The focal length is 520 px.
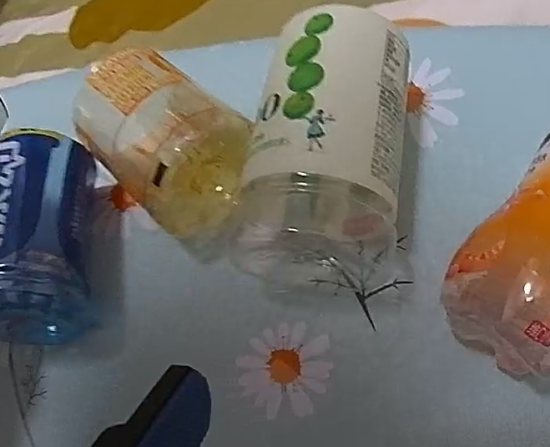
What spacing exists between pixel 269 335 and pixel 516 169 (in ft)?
0.445

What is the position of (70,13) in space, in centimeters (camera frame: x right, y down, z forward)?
(-32.4, -30.1, 68.2)

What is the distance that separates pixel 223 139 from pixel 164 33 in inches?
16.73

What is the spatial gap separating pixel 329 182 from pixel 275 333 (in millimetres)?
77

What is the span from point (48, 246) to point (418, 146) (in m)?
0.177

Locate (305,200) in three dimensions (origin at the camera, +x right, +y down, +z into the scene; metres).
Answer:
(0.010, -0.008, 0.180)

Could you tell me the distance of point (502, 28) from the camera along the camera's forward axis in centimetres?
25.5

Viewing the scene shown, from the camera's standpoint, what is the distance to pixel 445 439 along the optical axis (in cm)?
18.1

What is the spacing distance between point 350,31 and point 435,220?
0.297 ft

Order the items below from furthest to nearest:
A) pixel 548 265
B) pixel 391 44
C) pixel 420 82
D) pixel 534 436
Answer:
pixel 420 82 → pixel 391 44 → pixel 534 436 → pixel 548 265

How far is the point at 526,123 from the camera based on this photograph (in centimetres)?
22.6

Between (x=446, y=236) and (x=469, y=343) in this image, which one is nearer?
(x=469, y=343)

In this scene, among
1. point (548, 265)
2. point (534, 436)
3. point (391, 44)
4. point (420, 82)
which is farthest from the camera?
point (420, 82)

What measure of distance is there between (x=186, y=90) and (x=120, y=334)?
116 mm

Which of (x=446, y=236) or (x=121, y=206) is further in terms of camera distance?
(x=121, y=206)

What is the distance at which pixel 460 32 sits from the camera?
0.848ft

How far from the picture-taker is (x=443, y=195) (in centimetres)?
22.2

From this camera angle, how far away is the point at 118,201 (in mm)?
269

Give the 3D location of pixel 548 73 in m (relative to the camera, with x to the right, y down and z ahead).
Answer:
(0.140, -0.081, 0.234)

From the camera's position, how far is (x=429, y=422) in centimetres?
18.6

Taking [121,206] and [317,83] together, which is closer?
[317,83]

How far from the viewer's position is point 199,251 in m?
0.244

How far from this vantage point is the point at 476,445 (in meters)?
0.177
